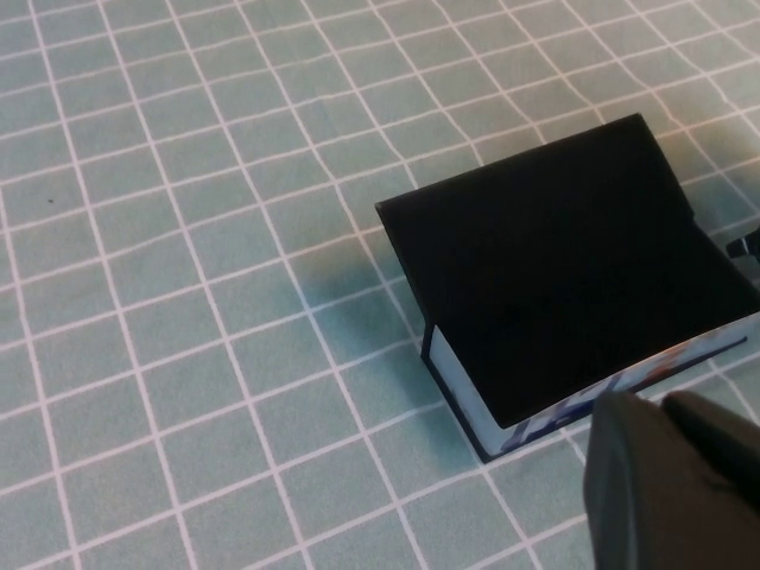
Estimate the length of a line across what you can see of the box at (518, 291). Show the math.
Actual size ≈ 15.6 cm
Opposite edges: (424, 336), (691, 210)
Size in the image = √((691 - 424)² + (336 - 210)²) = 295 px
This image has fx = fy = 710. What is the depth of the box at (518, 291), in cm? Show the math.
Depth = focal length × actual size / size in the image = 710 × 15.6 / 295 = 37.5 cm
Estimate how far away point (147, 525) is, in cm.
33.7
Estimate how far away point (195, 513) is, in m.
0.340
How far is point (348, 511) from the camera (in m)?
0.342
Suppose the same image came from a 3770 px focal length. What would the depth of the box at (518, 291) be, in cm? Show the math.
Depth = focal length × actual size / size in the image = 3770 × 15.6 / 295 = 199.4 cm
